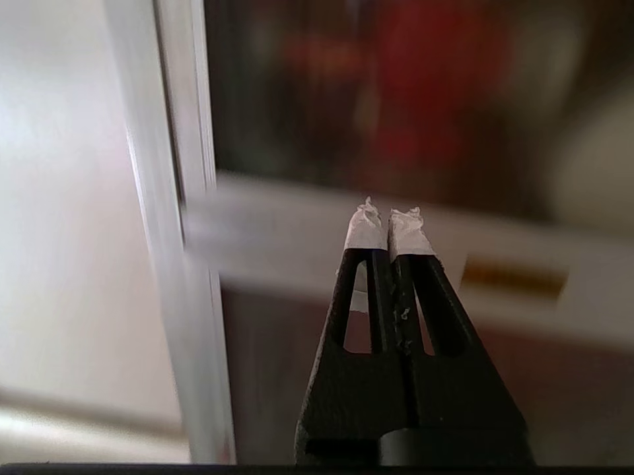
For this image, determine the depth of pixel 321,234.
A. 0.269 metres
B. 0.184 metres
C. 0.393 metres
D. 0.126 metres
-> C
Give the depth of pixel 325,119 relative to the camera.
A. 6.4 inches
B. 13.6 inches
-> B
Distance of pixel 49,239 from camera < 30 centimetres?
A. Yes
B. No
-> B
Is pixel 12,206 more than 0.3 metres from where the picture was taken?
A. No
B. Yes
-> B
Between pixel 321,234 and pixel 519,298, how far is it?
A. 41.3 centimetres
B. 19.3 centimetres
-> B
